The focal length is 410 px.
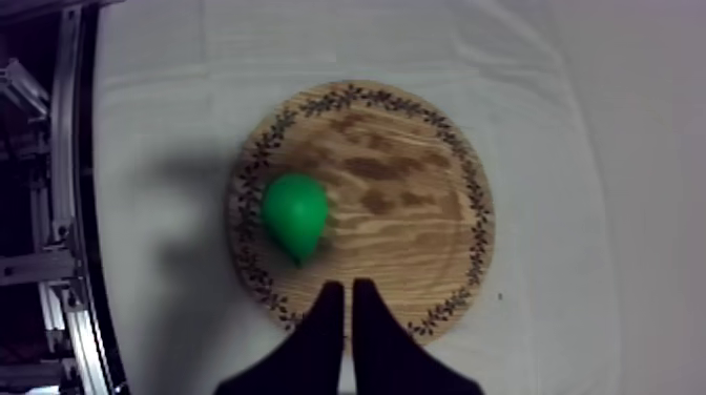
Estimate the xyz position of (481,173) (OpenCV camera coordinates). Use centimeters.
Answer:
(14.2, -3.1, 48.0)

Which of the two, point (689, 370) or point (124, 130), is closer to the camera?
point (124, 130)

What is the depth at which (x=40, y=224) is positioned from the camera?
33.5cm

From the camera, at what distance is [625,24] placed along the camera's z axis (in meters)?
0.49

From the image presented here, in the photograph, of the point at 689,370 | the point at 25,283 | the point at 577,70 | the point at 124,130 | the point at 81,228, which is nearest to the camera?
the point at 25,283

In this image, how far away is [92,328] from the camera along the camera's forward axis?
328mm

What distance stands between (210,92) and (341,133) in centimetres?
15.0

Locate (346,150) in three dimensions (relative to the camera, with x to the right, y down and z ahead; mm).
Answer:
(-20, -53, 441)

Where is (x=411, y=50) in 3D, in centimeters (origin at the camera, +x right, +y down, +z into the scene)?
(5.8, -18.6, 48.6)

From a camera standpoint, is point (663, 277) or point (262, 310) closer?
point (262, 310)

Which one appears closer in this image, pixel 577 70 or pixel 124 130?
pixel 124 130

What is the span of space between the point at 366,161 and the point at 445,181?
0.10 m

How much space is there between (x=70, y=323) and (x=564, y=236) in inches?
24.21

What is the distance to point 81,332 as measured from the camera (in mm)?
322

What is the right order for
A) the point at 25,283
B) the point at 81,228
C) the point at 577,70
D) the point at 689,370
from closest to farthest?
the point at 25,283 → the point at 81,228 → the point at 689,370 → the point at 577,70

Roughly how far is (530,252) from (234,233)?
14.27 inches

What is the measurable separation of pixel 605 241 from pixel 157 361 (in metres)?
0.62

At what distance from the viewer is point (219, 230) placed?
0.39 metres

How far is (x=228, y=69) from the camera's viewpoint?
41.0 centimetres

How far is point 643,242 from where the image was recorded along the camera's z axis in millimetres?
511

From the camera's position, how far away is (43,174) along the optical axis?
13.48 inches

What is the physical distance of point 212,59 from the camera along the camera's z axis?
406 mm

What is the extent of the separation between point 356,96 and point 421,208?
0.15m
